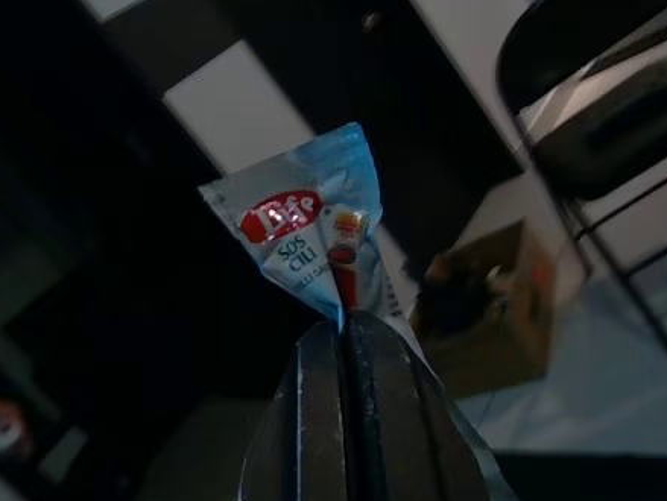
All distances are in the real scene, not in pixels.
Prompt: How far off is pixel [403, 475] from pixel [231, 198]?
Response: 2.7 inches

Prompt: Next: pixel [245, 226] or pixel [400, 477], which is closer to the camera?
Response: pixel [400, 477]

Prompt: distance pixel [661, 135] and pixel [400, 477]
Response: 47.6 inches

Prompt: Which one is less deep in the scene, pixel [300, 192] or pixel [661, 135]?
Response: pixel [300, 192]

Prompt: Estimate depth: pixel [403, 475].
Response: 2.9 inches

